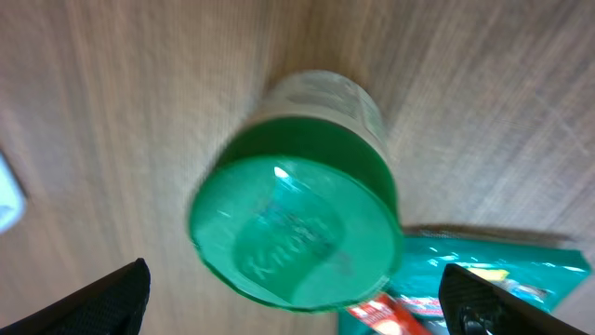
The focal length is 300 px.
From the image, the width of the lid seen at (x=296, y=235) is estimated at 2.4 inches.
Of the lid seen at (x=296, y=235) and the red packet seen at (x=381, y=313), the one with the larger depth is the red packet.
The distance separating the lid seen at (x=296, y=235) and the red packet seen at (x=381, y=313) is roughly 5.6 inches.
